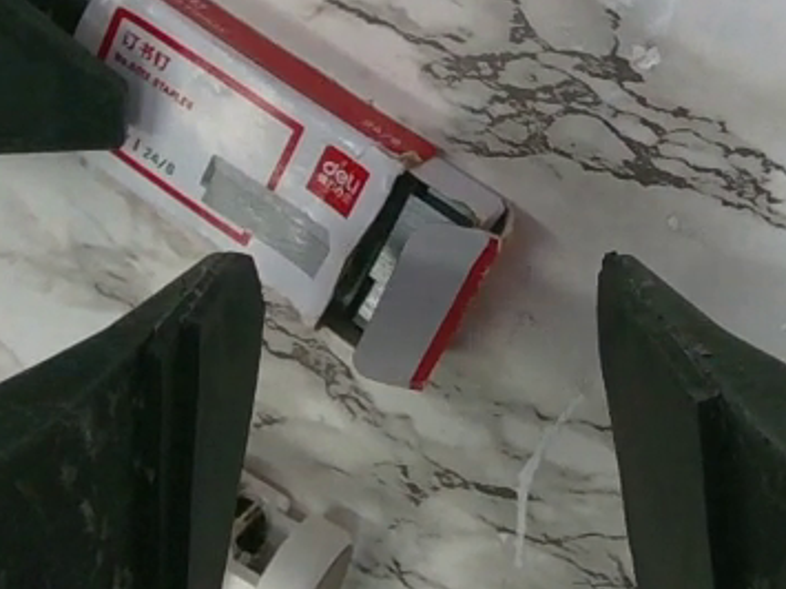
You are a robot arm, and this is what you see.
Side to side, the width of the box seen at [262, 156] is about 1.5 inches.
